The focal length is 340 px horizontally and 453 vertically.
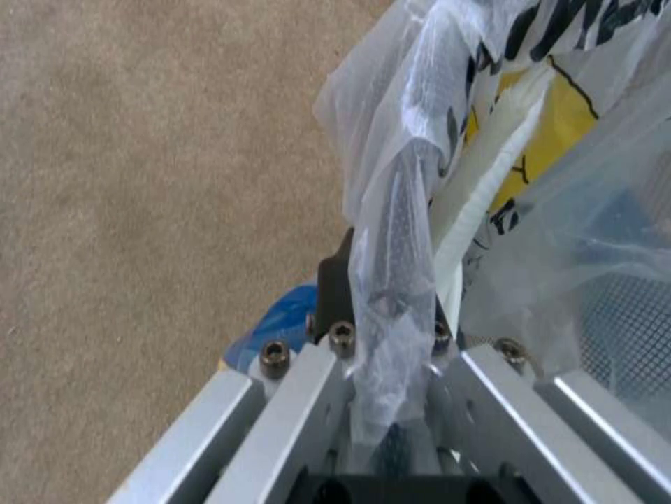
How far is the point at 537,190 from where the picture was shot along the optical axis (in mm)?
192

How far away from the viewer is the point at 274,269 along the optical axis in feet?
1.474

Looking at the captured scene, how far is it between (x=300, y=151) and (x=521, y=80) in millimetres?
400

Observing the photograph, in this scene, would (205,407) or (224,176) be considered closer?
(205,407)

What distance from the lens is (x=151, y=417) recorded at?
36.6 cm

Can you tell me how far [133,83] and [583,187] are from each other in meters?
0.515

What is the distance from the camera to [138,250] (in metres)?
0.406

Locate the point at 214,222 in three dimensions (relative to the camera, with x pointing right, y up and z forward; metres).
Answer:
(-0.156, 0.031, 0.443)

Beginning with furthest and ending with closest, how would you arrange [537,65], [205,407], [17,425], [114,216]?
1. [114,216]
2. [17,425]
3. [537,65]
4. [205,407]

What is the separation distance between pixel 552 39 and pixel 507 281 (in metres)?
0.141

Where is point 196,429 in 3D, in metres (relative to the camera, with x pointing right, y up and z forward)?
(-0.030, -0.028, 0.072)

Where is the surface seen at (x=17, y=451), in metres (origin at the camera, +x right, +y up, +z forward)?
(-0.306, -0.142, 0.327)

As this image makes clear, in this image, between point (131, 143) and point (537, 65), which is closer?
point (537, 65)

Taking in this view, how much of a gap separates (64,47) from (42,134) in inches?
4.03

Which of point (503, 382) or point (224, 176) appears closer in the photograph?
point (503, 382)

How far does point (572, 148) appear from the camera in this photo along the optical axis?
0.565 ft

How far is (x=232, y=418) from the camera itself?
0.078 m

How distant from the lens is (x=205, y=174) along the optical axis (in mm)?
456

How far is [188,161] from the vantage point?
0.454 meters

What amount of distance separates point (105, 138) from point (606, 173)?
0.508 metres

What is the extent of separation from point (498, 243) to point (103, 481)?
398 millimetres

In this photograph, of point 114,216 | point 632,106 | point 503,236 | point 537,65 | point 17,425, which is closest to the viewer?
point 537,65

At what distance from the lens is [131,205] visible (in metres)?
0.418
